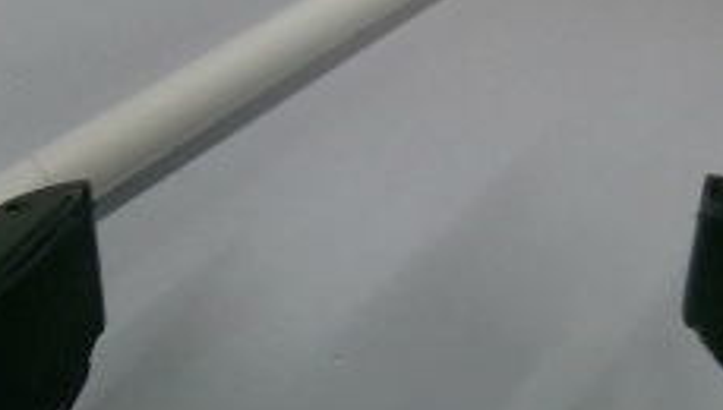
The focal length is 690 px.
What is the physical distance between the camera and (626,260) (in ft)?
0.440

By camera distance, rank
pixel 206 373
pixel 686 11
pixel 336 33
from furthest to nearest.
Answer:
pixel 686 11 → pixel 336 33 → pixel 206 373

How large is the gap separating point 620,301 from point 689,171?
3.5 centimetres

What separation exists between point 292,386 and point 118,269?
38 mm

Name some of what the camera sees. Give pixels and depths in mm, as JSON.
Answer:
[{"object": "white pen", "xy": [254, 77], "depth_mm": 135}]

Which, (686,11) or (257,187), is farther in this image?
(686,11)

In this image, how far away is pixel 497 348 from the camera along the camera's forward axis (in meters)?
0.123

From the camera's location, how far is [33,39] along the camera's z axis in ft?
0.465

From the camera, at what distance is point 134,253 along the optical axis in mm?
124

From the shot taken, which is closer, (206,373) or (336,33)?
(206,373)

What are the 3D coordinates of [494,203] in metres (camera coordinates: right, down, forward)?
(0.026, 0.000, 0.136)

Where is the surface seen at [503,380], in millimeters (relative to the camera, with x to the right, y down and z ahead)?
(24, 30, 121)

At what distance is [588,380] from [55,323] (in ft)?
0.292

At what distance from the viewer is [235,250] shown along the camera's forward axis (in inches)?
4.96

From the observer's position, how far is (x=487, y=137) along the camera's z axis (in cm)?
14.4

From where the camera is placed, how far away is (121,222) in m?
0.126

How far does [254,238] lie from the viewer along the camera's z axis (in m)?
0.128
